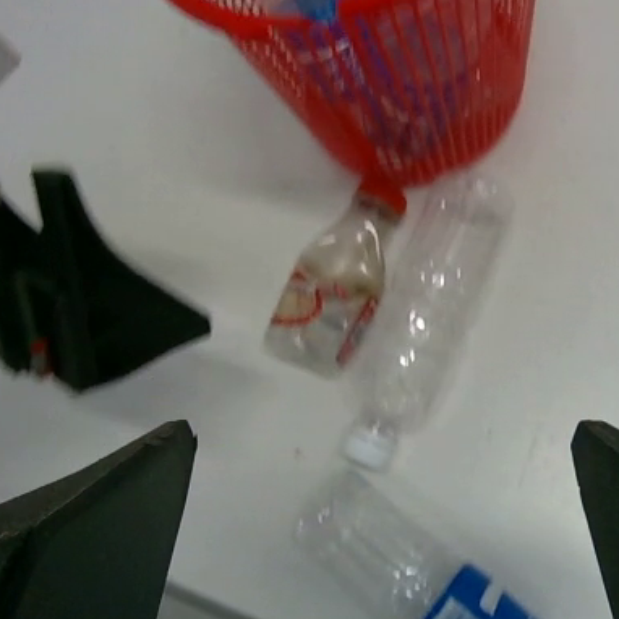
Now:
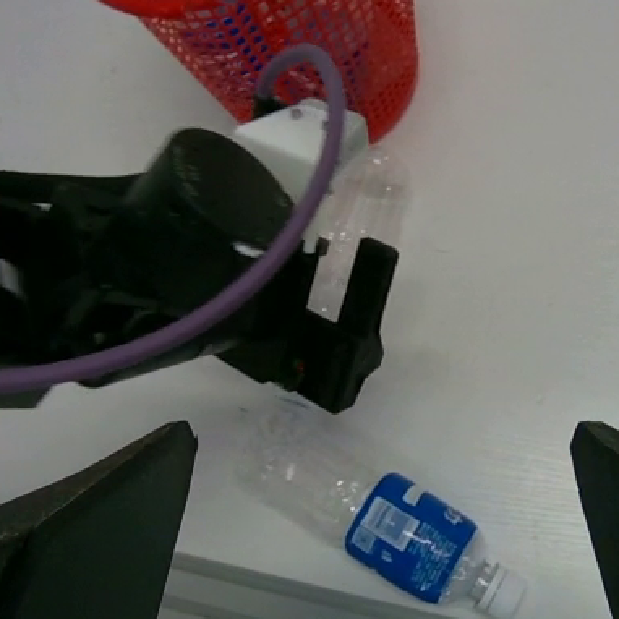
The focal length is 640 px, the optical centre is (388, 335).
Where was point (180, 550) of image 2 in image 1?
[221, 605]
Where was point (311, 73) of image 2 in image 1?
[414, 100]
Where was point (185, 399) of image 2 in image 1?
[236, 438]
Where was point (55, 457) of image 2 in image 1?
hidden
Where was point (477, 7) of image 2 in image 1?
[594, 18]
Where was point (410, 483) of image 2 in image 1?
[487, 581]
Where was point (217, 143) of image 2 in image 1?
moved
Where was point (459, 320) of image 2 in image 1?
[548, 388]
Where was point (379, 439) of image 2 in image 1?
[448, 514]
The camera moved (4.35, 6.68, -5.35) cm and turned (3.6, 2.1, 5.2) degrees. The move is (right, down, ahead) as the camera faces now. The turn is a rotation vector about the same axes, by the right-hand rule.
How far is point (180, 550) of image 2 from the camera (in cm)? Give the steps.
In image 1: (221, 605)
Lens distortion: small
Without the rotation = (221, 605) rotated by (-3.6, -2.1, -5.2) degrees = (218, 673)
Parallax in y = 673 - 550 = 123 px
Pixels from centre = 673 - 335 = 338 px
Depth = (focal length · move down - pixels from centre · move ahead) / parallax = (640 · 6.68 - 338 · (-5.35)) / 123 = (4275.2 - (-1808.3)) / 123 = 6083.5 / 123 = 49.5 cm
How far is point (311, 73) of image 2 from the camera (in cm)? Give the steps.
In image 1: (414, 100)
Lens distortion: small
Without the rotation = (414, 100) rotated by (-3.6, -2.1, -5.2) degrees = (371, 144)
Parallax in y = 144 - 73 = 71 px
Pixels from centre = 144 - 335 = -191 px
Depth = (focal length · move down - pixels from centre · move ahead) / parallax = (640 · 6.68 - (-191) · (-5.35)) / 71 = (4275.2 - 1021.85) / 71 = 3253.35 / 71 = 45.8 cm
